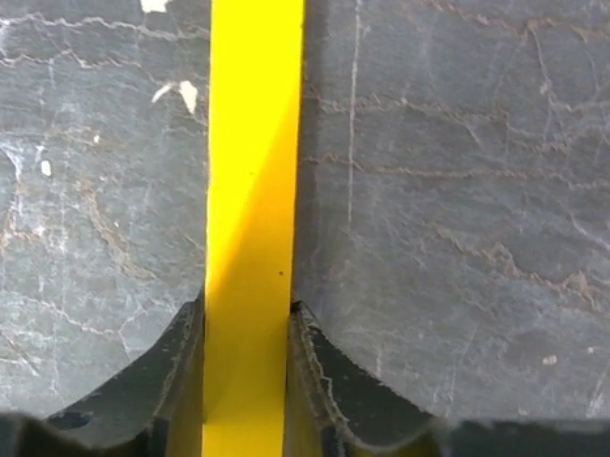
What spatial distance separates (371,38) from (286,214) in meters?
0.051

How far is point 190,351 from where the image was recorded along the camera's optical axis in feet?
0.345

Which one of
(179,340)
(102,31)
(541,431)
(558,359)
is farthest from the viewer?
(558,359)

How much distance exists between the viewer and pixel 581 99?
15.4cm

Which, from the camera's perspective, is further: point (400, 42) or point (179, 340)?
point (400, 42)

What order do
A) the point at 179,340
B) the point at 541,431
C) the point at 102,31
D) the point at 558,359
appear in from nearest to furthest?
the point at 541,431 < the point at 179,340 < the point at 102,31 < the point at 558,359

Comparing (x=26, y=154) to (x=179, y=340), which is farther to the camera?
(x=26, y=154)

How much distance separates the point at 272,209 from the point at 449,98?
0.056 m

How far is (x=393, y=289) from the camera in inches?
6.14

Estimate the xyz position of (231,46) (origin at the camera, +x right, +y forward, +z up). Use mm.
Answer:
(-17, 131, 42)

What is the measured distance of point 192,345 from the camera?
10.9 centimetres

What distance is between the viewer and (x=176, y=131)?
5.73 inches

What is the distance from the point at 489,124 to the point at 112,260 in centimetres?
10.6

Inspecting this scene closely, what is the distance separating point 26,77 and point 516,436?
14.5 centimetres

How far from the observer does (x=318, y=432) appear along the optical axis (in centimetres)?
6.6

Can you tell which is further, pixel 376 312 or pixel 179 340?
pixel 376 312

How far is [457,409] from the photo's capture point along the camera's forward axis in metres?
0.162

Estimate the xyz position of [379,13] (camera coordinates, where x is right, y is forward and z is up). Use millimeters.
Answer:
(18, 147, 54)

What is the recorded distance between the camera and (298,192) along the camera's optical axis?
0.495 feet

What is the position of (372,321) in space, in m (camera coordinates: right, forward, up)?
(0.018, 0.157, -0.026)

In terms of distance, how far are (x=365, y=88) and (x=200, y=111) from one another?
1.69 inches

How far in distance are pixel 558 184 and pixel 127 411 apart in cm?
12.8

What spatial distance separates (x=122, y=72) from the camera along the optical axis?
0.142 m
